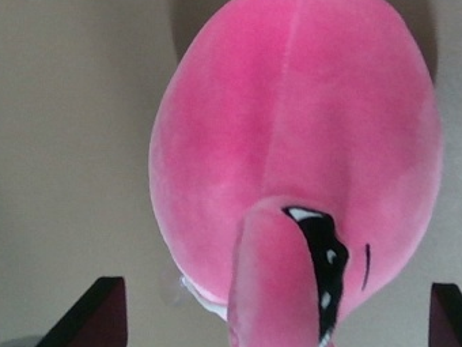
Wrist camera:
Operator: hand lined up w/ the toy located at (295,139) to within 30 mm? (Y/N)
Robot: N
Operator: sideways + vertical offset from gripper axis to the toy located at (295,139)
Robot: 4 mm to the right, then 50 mm up
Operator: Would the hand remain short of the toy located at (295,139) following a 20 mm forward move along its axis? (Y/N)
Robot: Y
